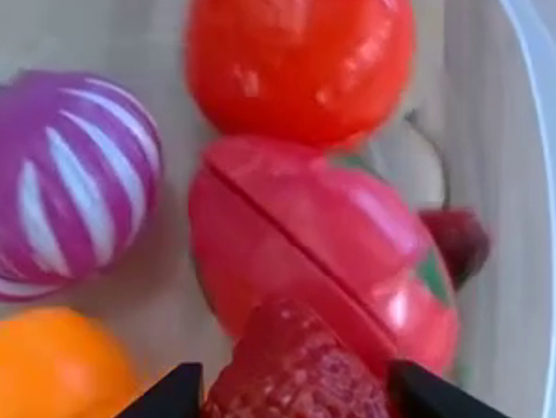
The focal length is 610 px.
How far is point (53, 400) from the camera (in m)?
0.112
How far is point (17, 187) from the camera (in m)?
0.116
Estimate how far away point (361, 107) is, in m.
0.127
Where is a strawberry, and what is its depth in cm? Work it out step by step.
Pixel: (301, 413)
Endpoints: (208, 396), (389, 396)
Size in pixels = 389 − 208 = 181 px
Actual size ≈ 2.7 cm
Distance = focal length × actual size ÷ size in pixels = 610 × 2.7 ÷ 181 = 9.1 cm
